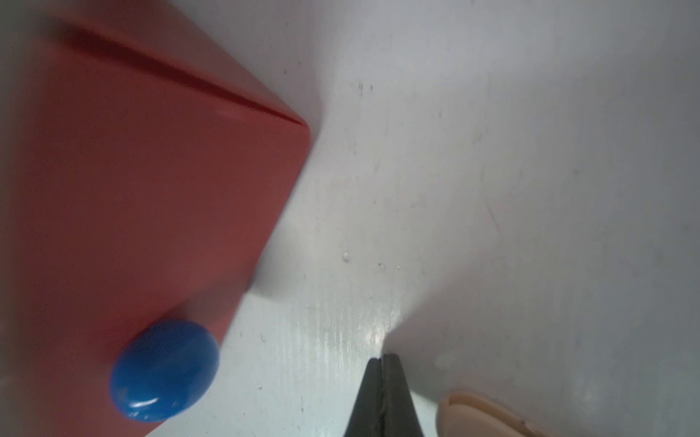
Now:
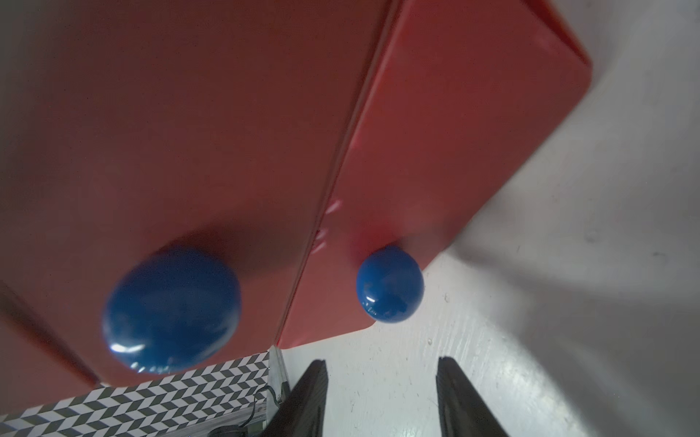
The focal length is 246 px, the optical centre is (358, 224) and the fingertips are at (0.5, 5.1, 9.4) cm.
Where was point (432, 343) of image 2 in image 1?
[262, 387]
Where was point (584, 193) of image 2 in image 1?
[332, 225]
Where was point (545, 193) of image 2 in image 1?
[308, 226]
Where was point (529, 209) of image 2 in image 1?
[302, 241]
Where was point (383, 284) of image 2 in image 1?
[153, 376]
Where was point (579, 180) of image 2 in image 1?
[326, 214]
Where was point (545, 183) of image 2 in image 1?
[306, 218]
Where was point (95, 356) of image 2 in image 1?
out of view
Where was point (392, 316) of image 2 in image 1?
[183, 405]
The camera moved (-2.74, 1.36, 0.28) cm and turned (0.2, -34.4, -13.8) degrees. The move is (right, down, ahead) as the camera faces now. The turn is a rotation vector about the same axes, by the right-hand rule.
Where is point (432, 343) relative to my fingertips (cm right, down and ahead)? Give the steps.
In image 1: (262, 387)
Lens distortion: small
Corrected for the turn = (262, 387) rotated by (-0.2, 34.4, 13.8) degrees = (380, 366)
Shift in x = 380 - 432 = -52 px
Pixels from centre = 380 - 358 = 22 px
Depth = (focal length * move right - pixels from centre * move ahead) / shift = (246 * (-2.74) - 22 * 0.28) / (-52) = (-674.04 - 6.16) / (-52) = -680.2 / (-52) = 13.1 cm
Right of the camera: about 3.9 cm
Down from the camera: about 5.9 cm
Offset = (right, down, depth) - fingertips = (3.9, 5.9, 13.1) - (0.5, 5.1, 9.4) = (3.4, 0.8, 3.7) cm
Between the fingers? no
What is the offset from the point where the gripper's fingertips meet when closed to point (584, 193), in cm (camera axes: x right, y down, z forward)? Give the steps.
In image 1: (332, 225)
Lens distortion: small
Corrected for the turn = (332, 225) rotated by (-0.2, 34.4, 13.8) degrees = (490, 239)
Shift in x = 490 - 584 = -94 px
Pixels from centre = 490 - 358 = 132 px
Depth = (focal length * move right - pixels from centre * move ahead) / shift = (246 * (-2.74) - 132 * 0.28) / (-94) = (-674.04 - 36.96) / (-94) = -711 / (-94) = 7.6 cm
Right of the camera = (x - centre x) * depth / focal length = (584 - 358) * 7.6 / 246 = 7.0 cm
Down from the camera = (y - centre y) * depth / focal length = (193 - 224) * 7.6 / 246 = -1.0 cm
Offset = (right, down, depth) - fingertips = (7.0, -1.0, 7.6) - (0.5, 5.1, 9.4) = (6.5, -6.1, -1.8) cm
Between the fingers? no
